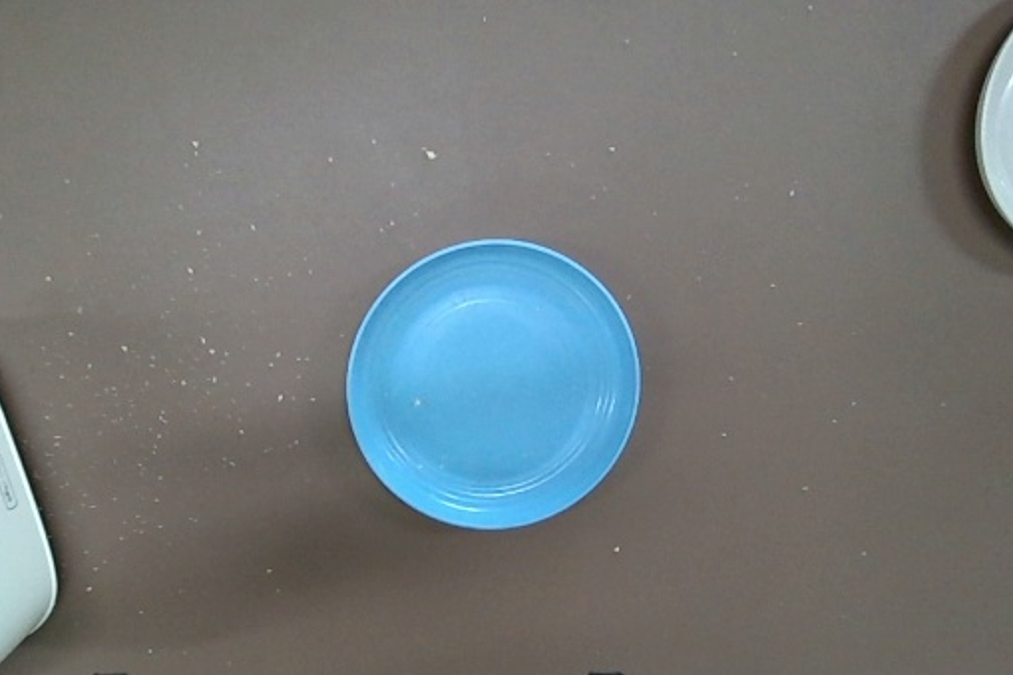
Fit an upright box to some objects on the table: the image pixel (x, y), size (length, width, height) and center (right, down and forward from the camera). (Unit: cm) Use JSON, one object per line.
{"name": "blue plate", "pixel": [490, 385], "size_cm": [19.3, 19.2, 1.9], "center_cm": [-1.0, 3.4, 53.4]}

